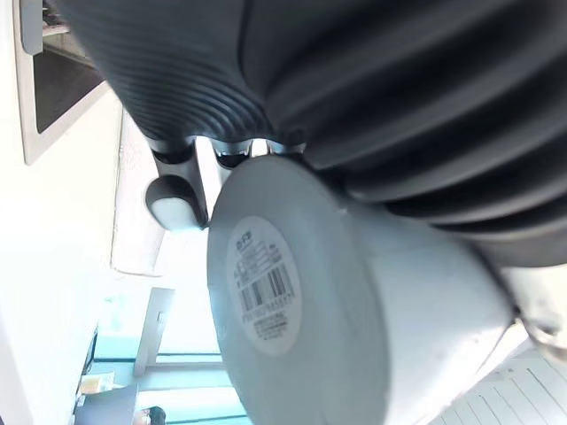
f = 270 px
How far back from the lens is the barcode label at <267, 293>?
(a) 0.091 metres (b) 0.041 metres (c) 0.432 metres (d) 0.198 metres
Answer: a
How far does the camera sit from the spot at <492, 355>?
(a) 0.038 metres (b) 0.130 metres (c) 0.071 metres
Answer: c
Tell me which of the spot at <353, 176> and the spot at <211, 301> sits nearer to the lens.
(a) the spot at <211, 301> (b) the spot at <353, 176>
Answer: b
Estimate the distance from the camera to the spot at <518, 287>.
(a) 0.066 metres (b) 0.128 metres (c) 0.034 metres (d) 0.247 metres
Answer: a
